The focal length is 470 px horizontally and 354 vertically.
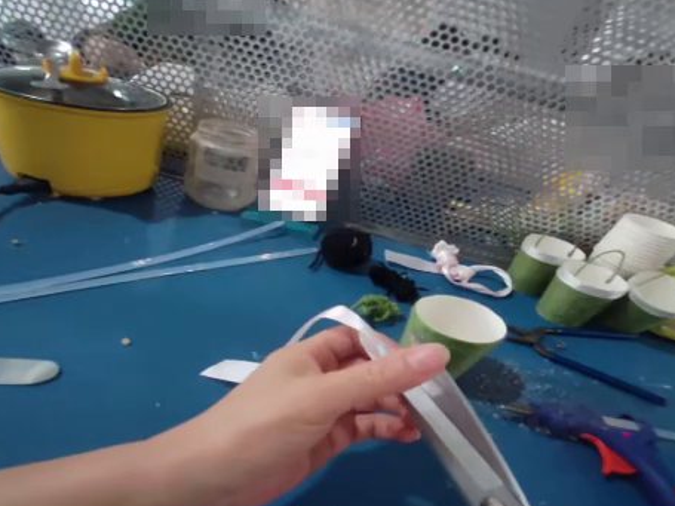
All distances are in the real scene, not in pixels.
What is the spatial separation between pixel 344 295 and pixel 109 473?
318 millimetres

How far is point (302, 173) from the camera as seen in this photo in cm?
55.3

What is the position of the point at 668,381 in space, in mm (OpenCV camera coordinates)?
(329, 169, 435)

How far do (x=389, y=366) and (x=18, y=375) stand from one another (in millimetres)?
244

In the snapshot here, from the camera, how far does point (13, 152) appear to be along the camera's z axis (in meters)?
0.488

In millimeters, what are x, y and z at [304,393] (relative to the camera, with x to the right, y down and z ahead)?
(-12, 70, 171)

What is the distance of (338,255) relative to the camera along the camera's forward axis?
496mm

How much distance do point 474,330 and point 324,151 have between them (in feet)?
1.097

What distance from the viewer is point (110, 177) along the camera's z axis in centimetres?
49.8

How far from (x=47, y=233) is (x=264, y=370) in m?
0.354

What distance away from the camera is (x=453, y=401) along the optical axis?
0.624 ft

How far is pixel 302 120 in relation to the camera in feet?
1.842

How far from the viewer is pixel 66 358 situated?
30.7 cm

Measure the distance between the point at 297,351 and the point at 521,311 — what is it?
375 millimetres

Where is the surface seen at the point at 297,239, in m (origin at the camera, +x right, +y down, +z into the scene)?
(-0.043, -0.018, 0.547)

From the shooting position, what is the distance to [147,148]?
0.505m

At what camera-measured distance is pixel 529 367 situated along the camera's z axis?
405 mm
